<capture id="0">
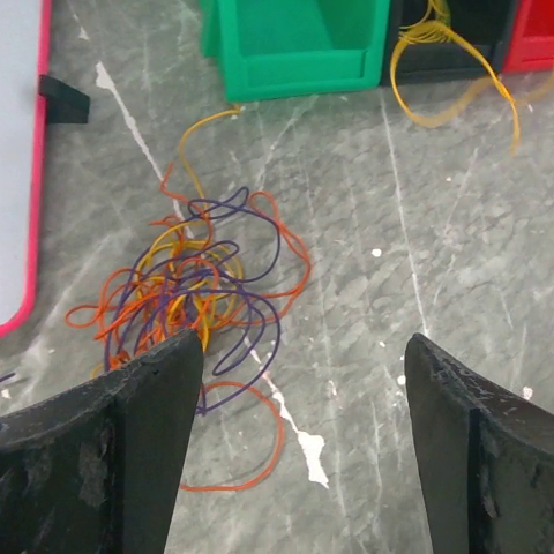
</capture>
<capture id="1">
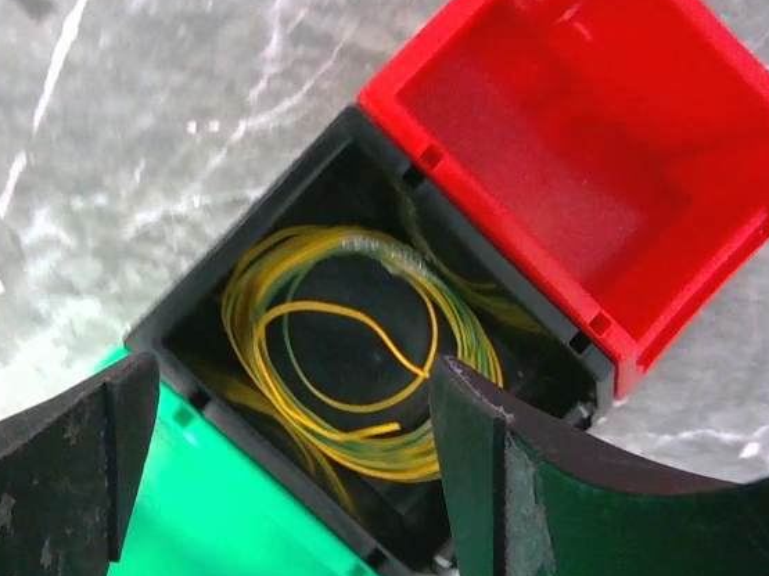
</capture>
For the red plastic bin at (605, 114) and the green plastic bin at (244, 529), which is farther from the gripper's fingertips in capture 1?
the red plastic bin
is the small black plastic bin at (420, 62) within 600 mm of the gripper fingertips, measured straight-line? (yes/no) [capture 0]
yes
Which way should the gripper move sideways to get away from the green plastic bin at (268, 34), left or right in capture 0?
right
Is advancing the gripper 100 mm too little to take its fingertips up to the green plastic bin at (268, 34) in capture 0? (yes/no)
yes
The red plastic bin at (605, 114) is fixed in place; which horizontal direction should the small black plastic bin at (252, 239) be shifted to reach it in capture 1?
right
